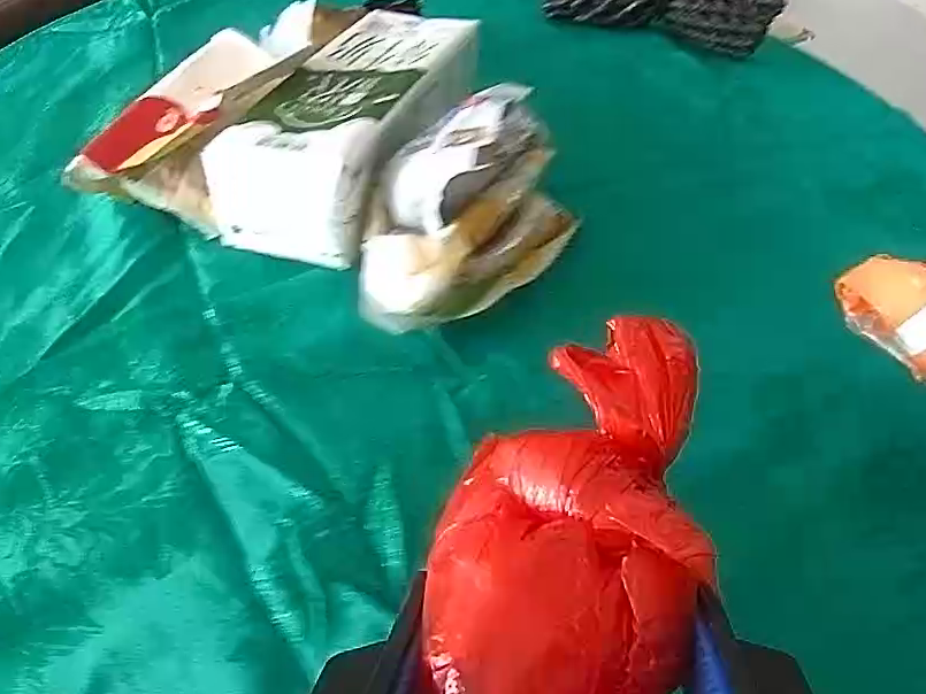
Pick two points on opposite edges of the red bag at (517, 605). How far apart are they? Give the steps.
Physical size ≈ 4.1 cm
Edge pixels: (424, 603), (692, 611)
Size in pixels = √((692 − 424)² + (611 − 603)²) = 268 px
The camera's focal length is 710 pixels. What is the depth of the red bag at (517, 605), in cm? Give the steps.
Distance = focal length × physical size / size in pixels = 710 × 4.1 / 268 = 10.9 cm
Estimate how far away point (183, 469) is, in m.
0.16
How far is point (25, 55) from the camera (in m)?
0.28
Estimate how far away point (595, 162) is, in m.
0.26
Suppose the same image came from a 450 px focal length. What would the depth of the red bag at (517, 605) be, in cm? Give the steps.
Distance = focal length × physical size / size in pixels = 450 × 4.1 / 268 = 6.9 cm
